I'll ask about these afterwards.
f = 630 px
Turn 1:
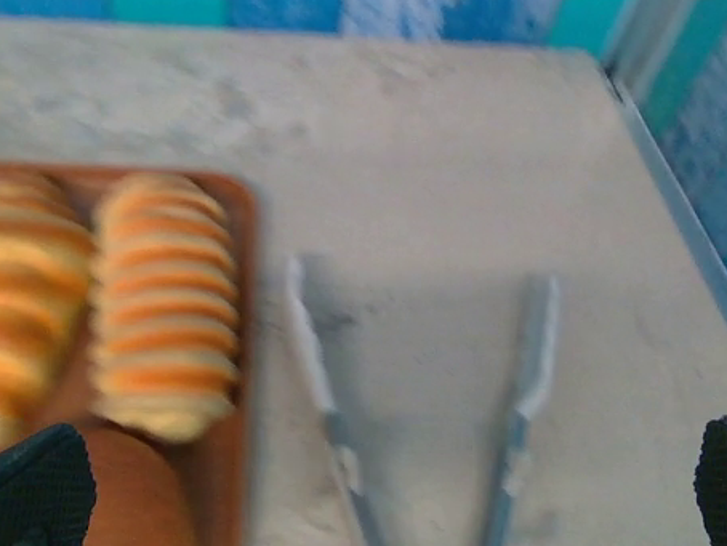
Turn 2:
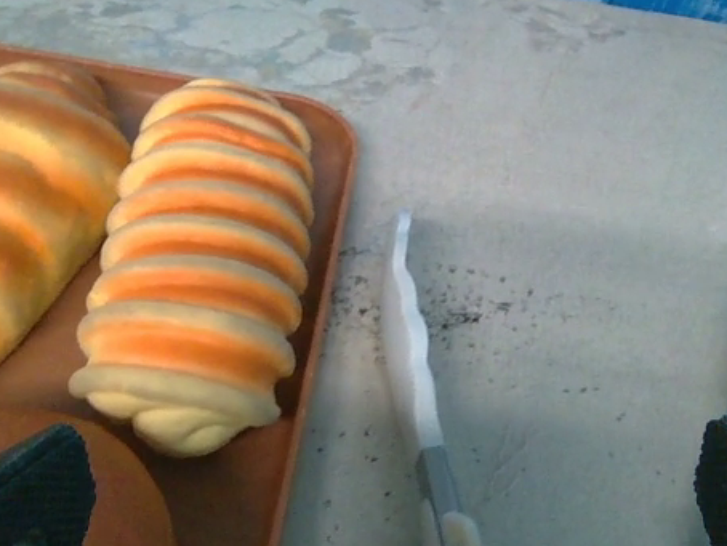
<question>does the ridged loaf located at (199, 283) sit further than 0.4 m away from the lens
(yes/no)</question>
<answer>no</answer>
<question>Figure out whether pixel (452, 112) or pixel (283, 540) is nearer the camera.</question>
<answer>pixel (283, 540)</answer>
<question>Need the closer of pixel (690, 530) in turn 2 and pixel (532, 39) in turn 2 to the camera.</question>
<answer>pixel (690, 530) in turn 2</answer>
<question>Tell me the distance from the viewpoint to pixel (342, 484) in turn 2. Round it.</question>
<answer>~0.19 m</answer>
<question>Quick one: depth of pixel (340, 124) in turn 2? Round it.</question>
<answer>~0.28 m</answer>
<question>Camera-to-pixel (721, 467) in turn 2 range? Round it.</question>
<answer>~0.09 m</answer>
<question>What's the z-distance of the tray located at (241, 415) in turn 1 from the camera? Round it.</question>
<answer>~0.30 m</answer>
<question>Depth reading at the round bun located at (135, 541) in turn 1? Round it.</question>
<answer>~0.23 m</answer>
